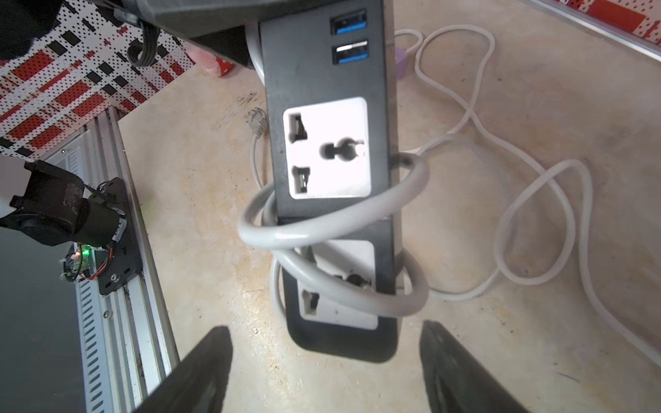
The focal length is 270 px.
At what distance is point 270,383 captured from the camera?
1.042 ft

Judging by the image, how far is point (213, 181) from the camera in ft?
1.465

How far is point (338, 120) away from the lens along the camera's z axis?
98mm

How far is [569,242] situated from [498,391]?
316 millimetres

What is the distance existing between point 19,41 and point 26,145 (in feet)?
2.140

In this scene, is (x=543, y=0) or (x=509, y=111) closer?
(x=509, y=111)

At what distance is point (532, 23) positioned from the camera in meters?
0.409

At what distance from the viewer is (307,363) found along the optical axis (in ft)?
1.037

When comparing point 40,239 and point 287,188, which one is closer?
point 287,188

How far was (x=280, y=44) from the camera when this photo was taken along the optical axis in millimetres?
101

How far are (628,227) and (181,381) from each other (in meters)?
0.419

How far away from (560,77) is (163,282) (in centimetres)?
63.2

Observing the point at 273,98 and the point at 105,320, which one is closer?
the point at 273,98

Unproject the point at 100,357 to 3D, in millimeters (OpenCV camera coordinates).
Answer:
(-331, 201, 375)

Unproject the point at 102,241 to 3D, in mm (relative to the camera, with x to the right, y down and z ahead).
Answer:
(-367, 52, 414)

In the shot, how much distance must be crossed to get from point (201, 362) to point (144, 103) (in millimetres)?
674

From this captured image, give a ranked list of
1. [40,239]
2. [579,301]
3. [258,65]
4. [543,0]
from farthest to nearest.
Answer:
[543,0] → [40,239] → [579,301] → [258,65]

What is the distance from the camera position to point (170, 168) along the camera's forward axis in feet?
1.576

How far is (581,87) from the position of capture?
1.171 feet

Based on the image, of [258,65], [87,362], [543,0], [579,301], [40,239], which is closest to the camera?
[258,65]

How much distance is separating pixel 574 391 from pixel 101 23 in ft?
2.834

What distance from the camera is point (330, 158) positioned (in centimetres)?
10.1

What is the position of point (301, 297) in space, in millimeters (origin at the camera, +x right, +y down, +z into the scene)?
(-12, 36, 114)
